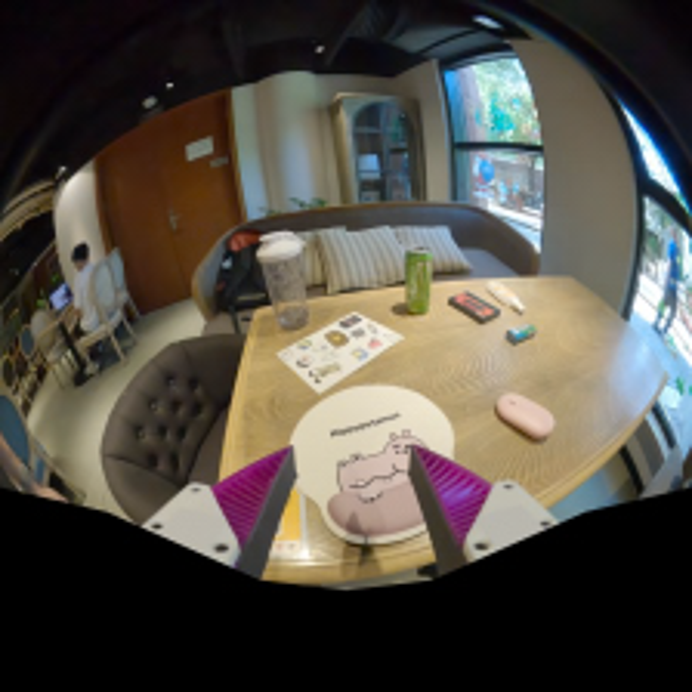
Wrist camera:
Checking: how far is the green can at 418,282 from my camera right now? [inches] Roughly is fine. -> 22 inches
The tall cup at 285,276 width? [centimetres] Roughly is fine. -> 8 centimetres
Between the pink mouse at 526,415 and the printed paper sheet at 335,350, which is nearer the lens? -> the pink mouse
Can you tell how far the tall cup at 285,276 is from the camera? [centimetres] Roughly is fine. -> 52 centimetres
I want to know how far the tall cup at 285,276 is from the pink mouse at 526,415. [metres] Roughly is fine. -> 0.50 metres
